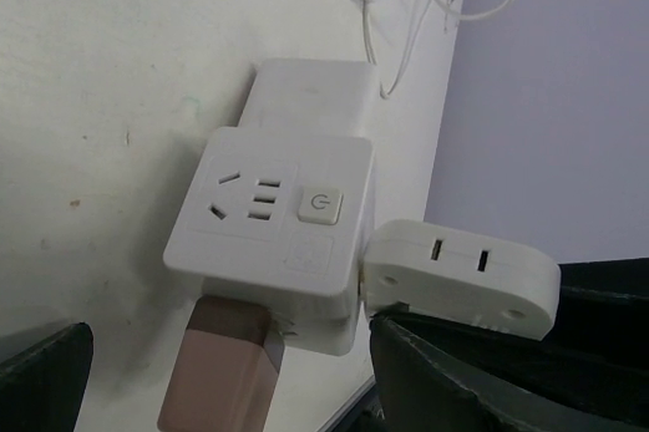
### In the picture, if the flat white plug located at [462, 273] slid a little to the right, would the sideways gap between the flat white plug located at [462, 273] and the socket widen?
Yes

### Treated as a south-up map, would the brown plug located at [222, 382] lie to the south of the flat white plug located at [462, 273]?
No

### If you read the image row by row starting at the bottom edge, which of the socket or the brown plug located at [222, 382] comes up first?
The brown plug

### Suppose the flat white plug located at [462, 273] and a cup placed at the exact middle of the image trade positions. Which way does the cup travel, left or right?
Right

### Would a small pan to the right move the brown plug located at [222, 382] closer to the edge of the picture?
Yes

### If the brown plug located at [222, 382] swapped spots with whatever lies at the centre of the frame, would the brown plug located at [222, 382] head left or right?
Right

